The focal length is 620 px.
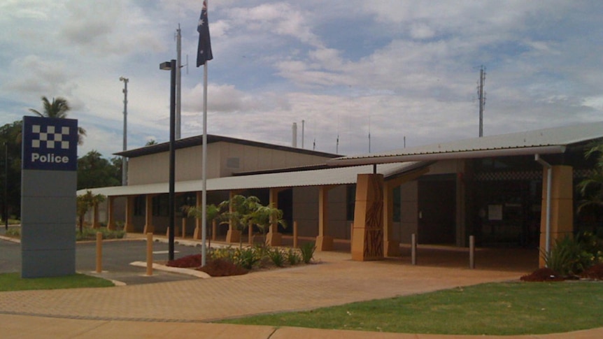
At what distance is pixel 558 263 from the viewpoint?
567 inches

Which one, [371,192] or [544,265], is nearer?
[544,265]

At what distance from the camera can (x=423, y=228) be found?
26984 mm

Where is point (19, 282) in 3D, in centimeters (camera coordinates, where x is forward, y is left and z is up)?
(1462, 662, -265)

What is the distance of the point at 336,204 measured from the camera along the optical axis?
105 feet

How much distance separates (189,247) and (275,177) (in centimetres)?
523

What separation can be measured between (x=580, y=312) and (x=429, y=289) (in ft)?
12.3

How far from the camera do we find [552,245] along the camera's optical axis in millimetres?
15336

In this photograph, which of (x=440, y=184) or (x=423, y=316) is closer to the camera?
(x=423, y=316)

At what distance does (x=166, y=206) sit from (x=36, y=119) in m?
27.8

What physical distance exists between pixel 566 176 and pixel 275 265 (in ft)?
27.0

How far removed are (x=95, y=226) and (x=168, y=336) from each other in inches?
1516

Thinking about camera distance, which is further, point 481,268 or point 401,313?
point 481,268

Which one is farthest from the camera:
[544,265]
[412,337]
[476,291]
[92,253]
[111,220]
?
[111,220]

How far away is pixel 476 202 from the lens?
1006 inches

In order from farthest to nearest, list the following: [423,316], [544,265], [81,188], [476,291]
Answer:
[81,188] → [544,265] → [476,291] → [423,316]

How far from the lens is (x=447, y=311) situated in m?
10.0

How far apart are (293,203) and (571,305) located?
25.1m

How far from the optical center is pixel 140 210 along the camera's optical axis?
156 ft

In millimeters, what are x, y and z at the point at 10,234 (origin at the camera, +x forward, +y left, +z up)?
(38188, 17881, -3993)

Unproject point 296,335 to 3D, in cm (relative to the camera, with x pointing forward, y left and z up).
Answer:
(830, 7, -222)

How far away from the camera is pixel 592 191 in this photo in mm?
19875

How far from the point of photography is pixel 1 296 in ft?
39.9
